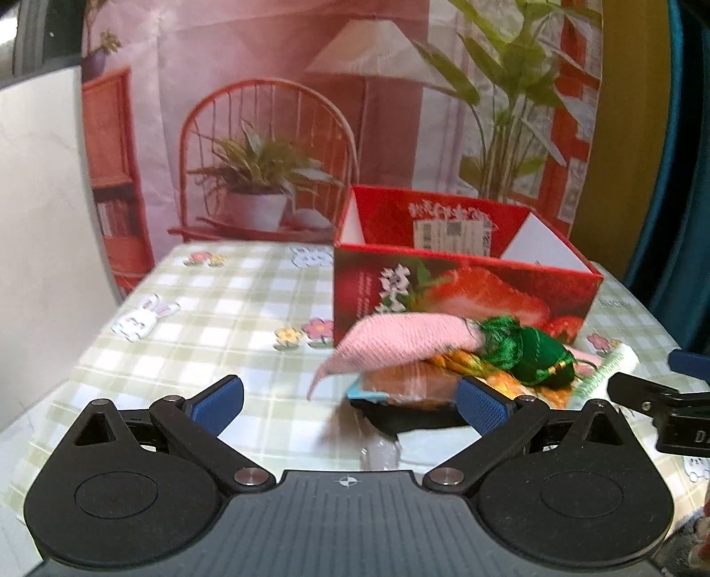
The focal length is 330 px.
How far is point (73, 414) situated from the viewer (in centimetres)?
25.0

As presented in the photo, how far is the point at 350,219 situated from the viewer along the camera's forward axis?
0.41m

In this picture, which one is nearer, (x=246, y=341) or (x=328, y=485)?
(x=328, y=485)

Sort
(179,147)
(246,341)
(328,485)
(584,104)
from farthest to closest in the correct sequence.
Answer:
1. (179,147)
2. (584,104)
3. (246,341)
4. (328,485)

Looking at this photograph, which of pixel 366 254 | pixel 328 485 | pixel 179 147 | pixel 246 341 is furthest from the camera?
pixel 179 147

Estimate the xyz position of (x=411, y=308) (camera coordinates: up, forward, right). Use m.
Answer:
(-0.010, 0.334, 0.064)

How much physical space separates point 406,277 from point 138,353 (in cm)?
32.2

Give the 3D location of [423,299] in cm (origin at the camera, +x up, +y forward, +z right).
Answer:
(-0.1, 32.7, 7.5)

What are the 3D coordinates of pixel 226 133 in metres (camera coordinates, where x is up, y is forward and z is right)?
(0.341, 0.593, -0.251)

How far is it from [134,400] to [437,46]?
0.71 metres

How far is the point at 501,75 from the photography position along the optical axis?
1.553 feet

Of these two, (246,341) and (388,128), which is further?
(388,128)

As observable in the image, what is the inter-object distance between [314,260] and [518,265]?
0.34m

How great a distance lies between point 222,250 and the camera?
1.864 feet

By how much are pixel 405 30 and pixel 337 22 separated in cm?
12.3

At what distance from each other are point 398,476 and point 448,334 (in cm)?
21.5

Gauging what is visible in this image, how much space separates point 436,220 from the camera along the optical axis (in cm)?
49.8

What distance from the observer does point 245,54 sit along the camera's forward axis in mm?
493

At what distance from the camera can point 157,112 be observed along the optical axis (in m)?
0.56

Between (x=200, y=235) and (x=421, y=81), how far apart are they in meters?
0.59

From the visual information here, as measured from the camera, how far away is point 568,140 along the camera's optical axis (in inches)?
20.49

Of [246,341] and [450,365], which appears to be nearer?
[450,365]

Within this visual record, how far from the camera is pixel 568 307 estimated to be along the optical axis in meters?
0.32
